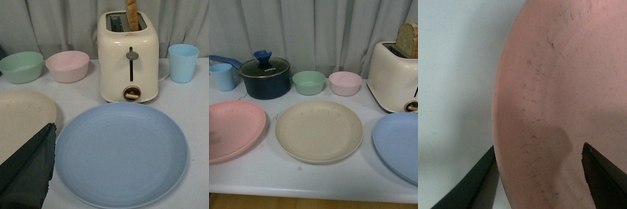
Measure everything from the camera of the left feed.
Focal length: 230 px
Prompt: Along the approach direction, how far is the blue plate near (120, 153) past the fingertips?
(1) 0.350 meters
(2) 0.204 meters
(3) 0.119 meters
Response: (2)

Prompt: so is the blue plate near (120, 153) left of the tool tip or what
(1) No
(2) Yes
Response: (2)

